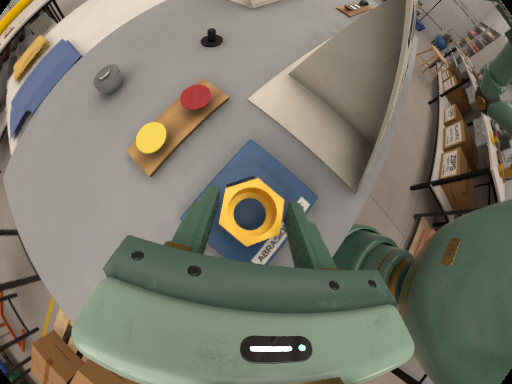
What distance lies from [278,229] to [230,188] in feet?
0.165

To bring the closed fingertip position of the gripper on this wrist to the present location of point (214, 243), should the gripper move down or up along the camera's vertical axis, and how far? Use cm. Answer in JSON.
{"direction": "down", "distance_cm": 4.3}

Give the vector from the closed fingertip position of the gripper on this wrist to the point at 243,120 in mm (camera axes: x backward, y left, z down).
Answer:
(-71, 13, -100)

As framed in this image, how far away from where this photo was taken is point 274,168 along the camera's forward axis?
0.208 m

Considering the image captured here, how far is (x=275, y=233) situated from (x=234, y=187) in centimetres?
4.9

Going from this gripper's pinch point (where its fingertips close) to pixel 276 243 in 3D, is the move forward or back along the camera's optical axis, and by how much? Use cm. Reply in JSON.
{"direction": "forward", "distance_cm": 4.4}

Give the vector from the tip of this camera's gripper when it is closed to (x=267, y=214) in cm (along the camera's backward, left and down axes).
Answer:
(-1.3, -1.3, 0.9)

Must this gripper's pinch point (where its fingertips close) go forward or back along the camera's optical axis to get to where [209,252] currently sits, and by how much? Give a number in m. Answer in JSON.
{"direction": "forward", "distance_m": 0.044}

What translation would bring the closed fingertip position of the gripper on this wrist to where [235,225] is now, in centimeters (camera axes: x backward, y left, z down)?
(-0.6, 1.5, 1.8)

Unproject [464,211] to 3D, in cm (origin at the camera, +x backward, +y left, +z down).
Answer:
(-74.3, -151.8, 14.2)

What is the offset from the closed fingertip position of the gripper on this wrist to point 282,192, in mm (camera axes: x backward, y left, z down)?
(-45, -30, -10)

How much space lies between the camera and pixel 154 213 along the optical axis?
192mm

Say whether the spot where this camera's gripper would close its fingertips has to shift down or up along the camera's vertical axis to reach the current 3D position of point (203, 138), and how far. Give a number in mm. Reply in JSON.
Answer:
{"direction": "up", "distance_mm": 75}

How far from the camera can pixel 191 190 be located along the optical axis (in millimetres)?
202

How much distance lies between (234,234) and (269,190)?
4.5 cm

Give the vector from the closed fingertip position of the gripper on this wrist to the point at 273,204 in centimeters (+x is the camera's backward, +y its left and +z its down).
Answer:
(-0.4, -1.7, 0.0)

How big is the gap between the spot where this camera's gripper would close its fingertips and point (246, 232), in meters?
0.026

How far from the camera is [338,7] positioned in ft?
1.037

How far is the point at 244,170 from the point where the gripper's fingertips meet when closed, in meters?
0.054

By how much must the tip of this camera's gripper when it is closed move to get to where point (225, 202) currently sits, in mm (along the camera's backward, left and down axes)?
(8, 21, -2)
